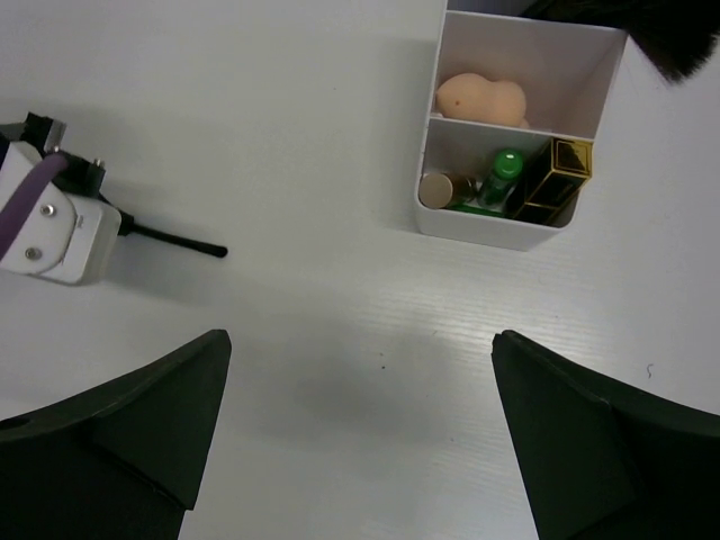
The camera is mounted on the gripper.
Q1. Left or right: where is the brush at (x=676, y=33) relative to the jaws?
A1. right

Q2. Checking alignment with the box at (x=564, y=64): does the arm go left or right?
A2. right

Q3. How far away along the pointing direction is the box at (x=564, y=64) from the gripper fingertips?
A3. 0.178 meters

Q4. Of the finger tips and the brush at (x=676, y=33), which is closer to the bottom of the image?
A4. the finger tips

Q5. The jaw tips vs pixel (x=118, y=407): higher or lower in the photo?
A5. higher

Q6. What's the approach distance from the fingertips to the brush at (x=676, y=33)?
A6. 0.130 meters

